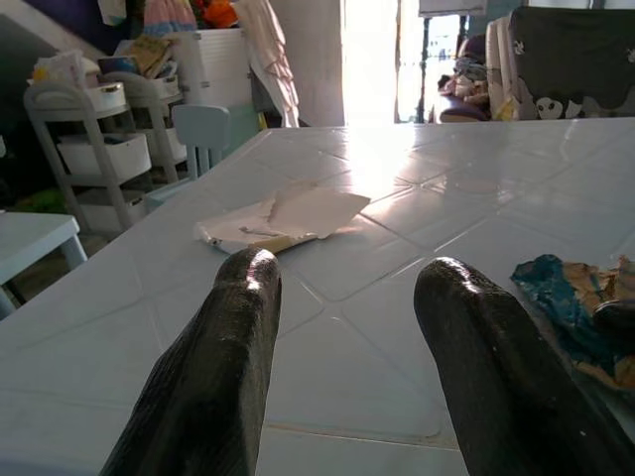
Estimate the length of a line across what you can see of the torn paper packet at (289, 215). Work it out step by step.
True size ≈ 17.2 cm
Edges: (204, 241), (359, 195)
Size in pixels = sqrt((359 - 204)^2 + (241 - 195)^2) = 162 px
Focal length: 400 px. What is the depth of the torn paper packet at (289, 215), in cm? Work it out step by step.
Depth = focal length * true size / size in pixels = 400 * 17.2 / 162 = 42.5 cm
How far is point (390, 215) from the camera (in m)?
0.43
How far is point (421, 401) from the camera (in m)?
0.21
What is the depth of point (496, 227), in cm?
38.2
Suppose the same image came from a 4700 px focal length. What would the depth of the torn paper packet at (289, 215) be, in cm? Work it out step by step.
Depth = focal length * true size / size in pixels = 4700 * 17.2 / 162 = 499.0 cm
